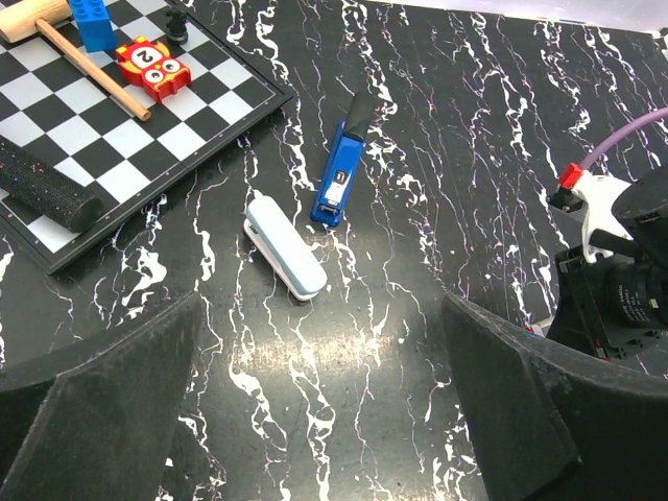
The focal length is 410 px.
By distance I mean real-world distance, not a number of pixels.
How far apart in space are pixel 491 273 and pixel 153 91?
1.377ft

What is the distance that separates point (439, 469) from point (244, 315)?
23.1 cm

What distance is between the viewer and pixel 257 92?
0.471 m

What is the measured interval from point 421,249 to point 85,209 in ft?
1.099

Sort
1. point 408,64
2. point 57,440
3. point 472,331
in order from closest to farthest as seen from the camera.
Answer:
point 57,440, point 472,331, point 408,64

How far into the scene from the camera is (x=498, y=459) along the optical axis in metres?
0.102

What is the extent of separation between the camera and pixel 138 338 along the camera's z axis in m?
0.099

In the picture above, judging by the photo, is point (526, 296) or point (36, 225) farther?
point (526, 296)

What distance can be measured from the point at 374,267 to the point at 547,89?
434 mm

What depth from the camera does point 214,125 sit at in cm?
44.1

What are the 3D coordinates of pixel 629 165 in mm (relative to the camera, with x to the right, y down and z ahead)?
(449, -131, 597)

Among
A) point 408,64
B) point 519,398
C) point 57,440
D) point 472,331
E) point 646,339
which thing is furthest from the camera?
point 408,64

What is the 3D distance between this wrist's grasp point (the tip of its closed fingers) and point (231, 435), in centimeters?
25.5

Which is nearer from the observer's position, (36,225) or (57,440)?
(57,440)

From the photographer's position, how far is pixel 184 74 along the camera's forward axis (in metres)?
0.439

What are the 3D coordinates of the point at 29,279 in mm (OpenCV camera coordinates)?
(-265, 23, 361)

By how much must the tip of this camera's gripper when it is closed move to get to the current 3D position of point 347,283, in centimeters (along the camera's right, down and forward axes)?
(2.3, 1.3, 27.7)

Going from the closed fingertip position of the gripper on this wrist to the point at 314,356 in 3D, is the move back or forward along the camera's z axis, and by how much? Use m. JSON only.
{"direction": "forward", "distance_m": 0.241}

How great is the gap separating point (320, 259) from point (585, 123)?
480 mm

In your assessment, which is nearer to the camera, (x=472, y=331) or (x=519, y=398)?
(x=519, y=398)

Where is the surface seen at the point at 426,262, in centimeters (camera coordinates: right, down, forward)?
(11.2, 1.0, 45.7)

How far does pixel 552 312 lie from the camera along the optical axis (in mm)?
469

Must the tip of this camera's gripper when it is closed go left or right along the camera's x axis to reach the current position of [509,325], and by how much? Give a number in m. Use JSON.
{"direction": "right", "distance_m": 0.051}

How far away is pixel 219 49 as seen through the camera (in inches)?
19.03

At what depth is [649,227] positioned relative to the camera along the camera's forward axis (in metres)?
0.255

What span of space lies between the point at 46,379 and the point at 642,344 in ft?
1.384

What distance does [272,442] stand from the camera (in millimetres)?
354
